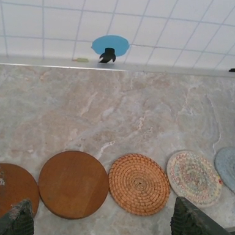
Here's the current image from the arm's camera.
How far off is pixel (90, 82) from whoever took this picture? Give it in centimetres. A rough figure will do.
52 centimetres
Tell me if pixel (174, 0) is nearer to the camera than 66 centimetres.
yes
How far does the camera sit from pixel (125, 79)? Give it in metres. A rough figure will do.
0.56 metres
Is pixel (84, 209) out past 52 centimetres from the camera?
no
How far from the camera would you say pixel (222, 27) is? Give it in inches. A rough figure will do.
23 inches
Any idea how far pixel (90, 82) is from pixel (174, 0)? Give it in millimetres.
242 millimetres
